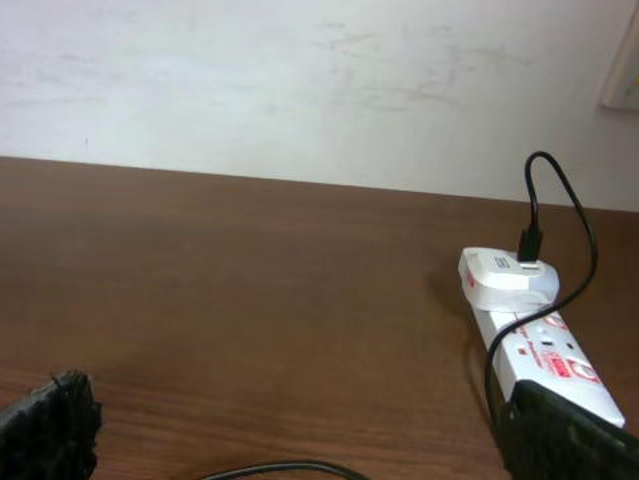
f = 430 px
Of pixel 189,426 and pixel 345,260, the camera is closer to pixel 189,426.
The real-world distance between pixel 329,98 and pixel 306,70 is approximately 1.8 in.
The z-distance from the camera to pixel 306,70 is 21.7 in.
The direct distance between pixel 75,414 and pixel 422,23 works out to 21.8 in.
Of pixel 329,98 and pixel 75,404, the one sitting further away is pixel 329,98.
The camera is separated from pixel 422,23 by 20.5 in.
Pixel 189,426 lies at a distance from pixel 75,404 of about 8.2 in.
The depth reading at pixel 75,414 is 3.4 in.
